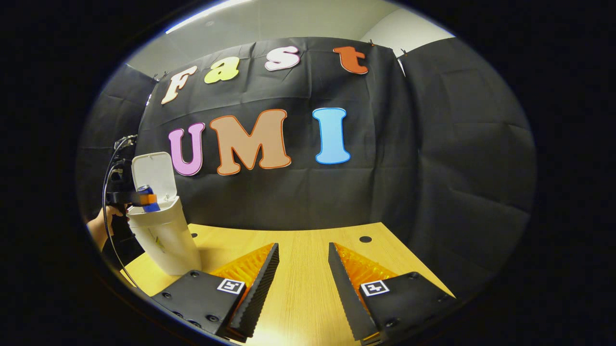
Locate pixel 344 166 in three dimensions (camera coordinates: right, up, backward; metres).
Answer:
(0.165, 0.101, -0.615)

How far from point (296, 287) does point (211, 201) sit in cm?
56.4

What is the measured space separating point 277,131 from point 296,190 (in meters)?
0.277

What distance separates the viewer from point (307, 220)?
26.72 inches

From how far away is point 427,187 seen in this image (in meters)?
0.595

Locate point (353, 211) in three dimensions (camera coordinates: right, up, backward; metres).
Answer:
(0.225, -0.115, -0.669)

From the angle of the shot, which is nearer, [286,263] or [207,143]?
[286,263]

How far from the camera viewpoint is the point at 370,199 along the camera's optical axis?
656 mm

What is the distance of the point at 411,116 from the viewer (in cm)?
55.3

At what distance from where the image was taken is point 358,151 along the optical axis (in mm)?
600

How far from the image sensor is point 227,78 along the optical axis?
1.670 feet

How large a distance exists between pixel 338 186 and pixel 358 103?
417 mm

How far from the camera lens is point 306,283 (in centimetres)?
33.9

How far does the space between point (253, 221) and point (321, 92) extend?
2.281 ft

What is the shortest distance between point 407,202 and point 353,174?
345mm

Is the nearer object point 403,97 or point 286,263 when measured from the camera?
point 286,263

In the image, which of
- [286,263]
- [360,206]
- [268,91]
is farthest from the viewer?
[360,206]

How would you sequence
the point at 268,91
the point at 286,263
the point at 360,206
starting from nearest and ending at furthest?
1. the point at 286,263
2. the point at 268,91
3. the point at 360,206

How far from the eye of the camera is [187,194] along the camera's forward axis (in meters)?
0.634

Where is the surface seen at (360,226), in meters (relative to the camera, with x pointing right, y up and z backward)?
(0.254, -0.189, -0.656)

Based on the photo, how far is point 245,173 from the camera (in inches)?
24.14

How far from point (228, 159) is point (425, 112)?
36.68 inches
